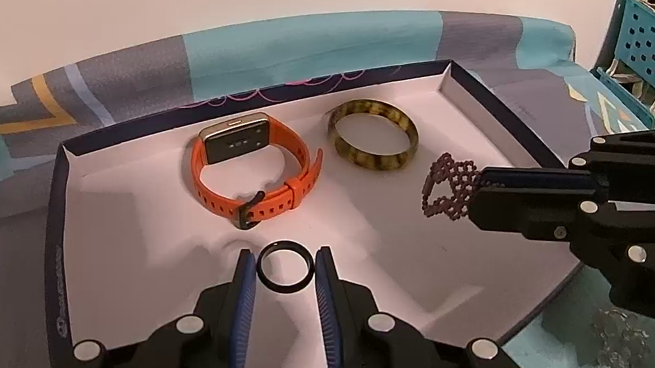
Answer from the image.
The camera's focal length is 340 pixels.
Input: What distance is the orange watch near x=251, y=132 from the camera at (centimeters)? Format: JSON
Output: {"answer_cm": 19.8}
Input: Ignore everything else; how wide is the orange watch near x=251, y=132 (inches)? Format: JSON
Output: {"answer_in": 2.6}
